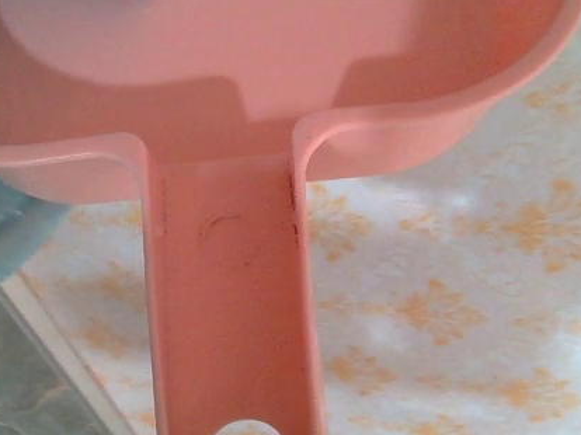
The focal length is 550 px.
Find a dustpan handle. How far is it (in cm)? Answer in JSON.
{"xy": [226, 239], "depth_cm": 8.9}
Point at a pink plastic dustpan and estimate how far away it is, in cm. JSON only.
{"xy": [267, 66], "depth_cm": 12.3}
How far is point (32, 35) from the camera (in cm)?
12.7
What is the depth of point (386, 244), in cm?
32.6
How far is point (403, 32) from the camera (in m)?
0.122
